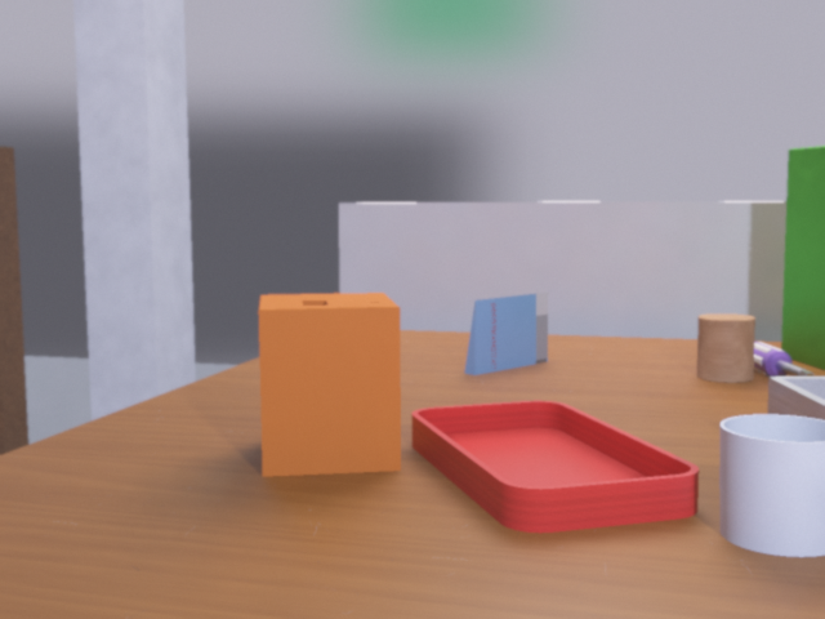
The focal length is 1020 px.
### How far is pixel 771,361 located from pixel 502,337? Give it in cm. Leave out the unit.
18.8

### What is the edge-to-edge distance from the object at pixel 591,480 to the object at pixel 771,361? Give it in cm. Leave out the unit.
20.3

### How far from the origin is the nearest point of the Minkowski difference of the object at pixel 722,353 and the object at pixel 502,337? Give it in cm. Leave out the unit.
11.6

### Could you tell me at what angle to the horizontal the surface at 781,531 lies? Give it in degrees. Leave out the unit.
88

